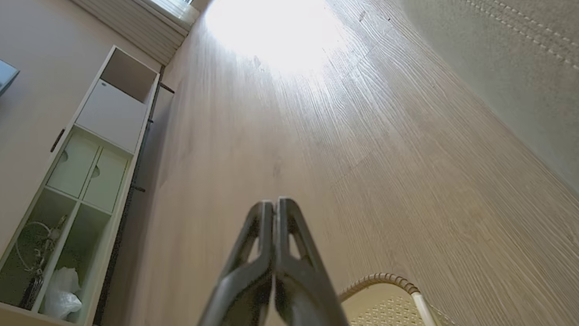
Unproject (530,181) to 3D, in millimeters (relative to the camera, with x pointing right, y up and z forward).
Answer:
(322, -25, 532)

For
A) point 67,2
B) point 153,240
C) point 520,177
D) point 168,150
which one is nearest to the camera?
point 520,177

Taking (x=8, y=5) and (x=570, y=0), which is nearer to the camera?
(x=570, y=0)

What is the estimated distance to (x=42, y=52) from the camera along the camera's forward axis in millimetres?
2419

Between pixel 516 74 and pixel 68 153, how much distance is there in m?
1.751

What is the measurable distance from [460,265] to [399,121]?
321 millimetres

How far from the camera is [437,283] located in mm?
564

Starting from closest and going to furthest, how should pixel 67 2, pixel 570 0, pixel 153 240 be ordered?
pixel 570 0 → pixel 153 240 → pixel 67 2

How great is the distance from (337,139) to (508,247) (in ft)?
1.533

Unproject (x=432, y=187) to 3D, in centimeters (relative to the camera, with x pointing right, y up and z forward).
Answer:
(23.4, -4.1, 64.9)

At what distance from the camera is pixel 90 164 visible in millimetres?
1683

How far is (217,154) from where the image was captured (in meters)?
1.488

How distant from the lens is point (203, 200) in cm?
138.7

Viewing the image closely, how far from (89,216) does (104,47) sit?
1.941 m

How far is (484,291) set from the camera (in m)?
0.512

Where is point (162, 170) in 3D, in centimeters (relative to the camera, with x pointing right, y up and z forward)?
(-66.0, -4.1, 199.1)

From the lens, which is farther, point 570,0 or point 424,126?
point 424,126

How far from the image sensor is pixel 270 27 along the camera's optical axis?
168.7 cm

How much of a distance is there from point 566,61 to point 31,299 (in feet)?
4.935

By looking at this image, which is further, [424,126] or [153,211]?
[153,211]

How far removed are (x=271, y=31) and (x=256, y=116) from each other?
0.501 meters

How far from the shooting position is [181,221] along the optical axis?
4.784 feet

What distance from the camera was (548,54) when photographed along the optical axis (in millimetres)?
208
